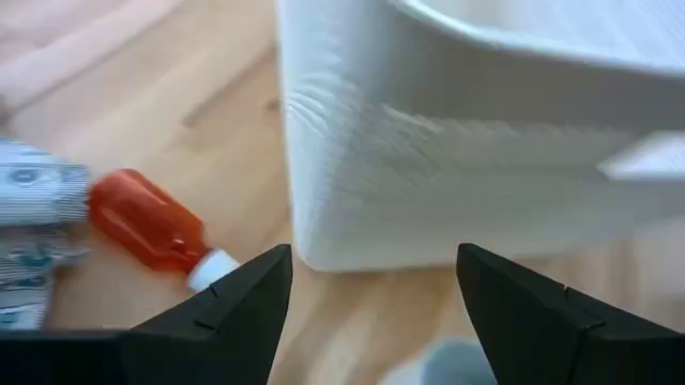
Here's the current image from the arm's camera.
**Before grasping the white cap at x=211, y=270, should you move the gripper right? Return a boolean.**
false

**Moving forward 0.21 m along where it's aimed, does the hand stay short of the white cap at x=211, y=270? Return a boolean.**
false

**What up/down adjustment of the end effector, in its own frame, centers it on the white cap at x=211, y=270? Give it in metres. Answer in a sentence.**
Nudge it 0.060 m down.

